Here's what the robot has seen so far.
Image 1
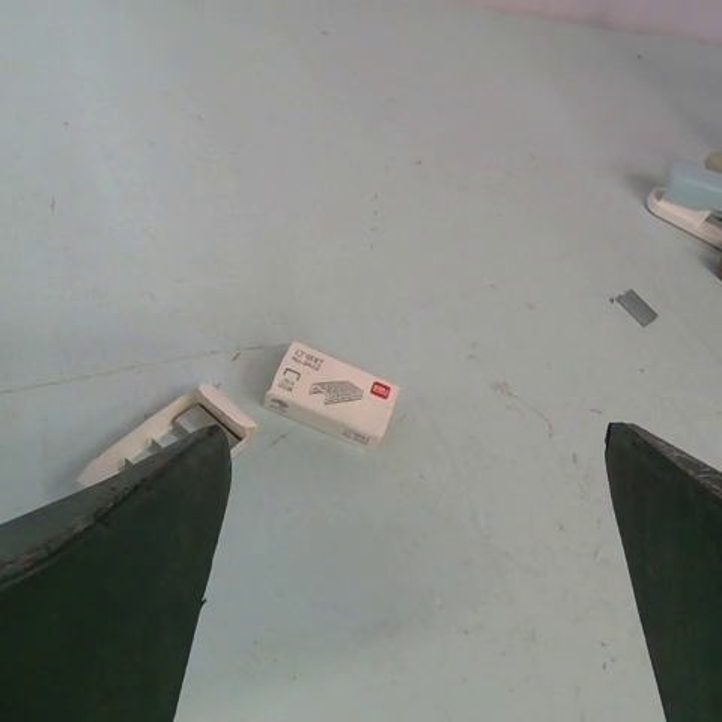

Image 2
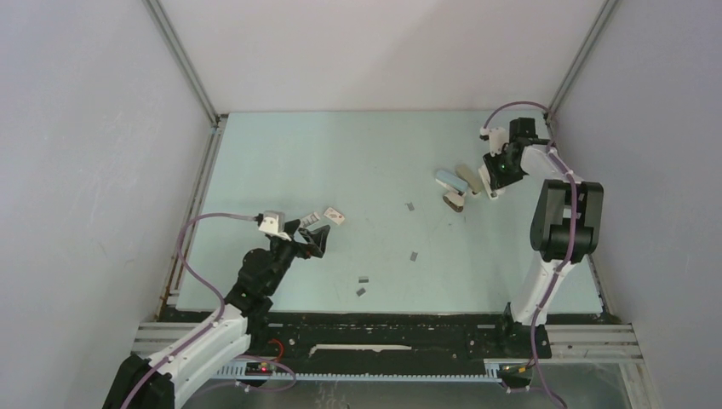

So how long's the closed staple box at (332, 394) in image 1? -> 5.4 centimetres
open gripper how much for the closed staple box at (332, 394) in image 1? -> 3.2 centimetres
